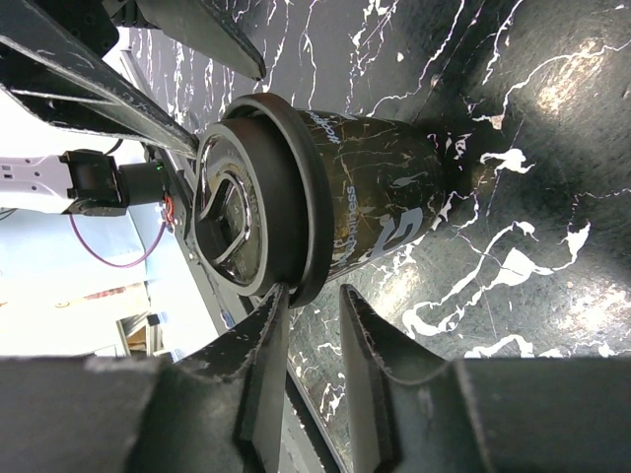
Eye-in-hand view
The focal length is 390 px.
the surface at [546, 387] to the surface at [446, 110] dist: 18 centimeters
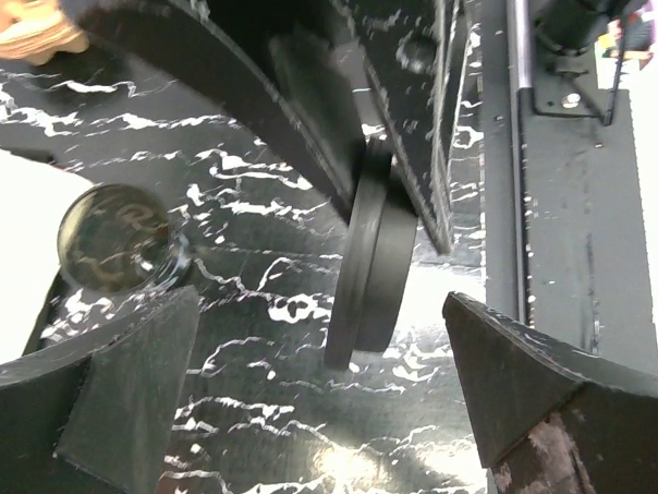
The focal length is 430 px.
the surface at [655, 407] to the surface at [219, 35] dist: 10 centimeters
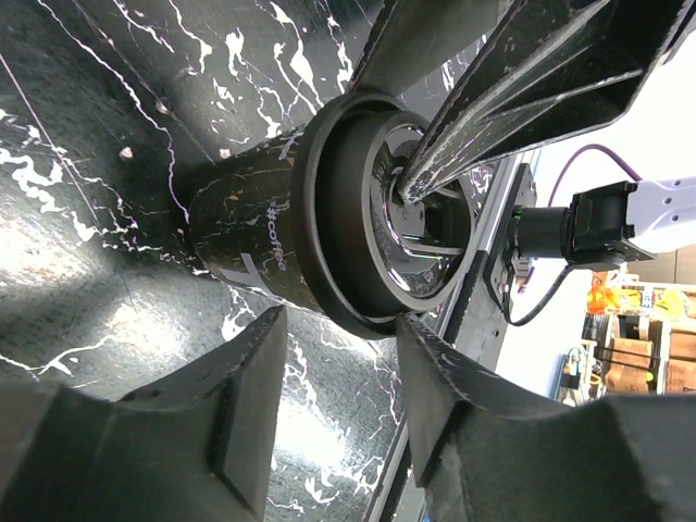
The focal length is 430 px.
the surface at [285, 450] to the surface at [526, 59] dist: 24 centimeters
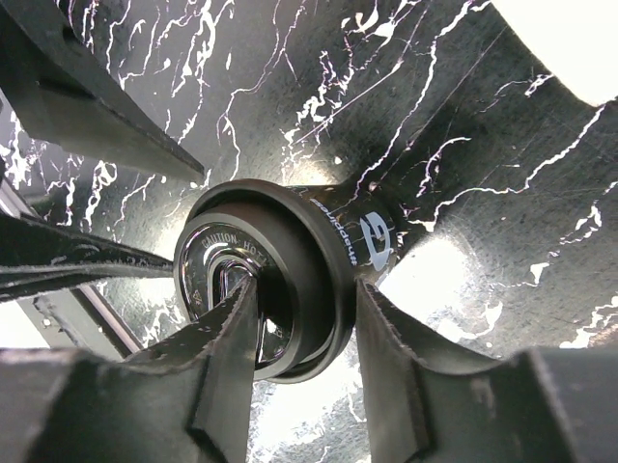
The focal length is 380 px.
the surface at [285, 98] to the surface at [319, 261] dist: 14 centimeters
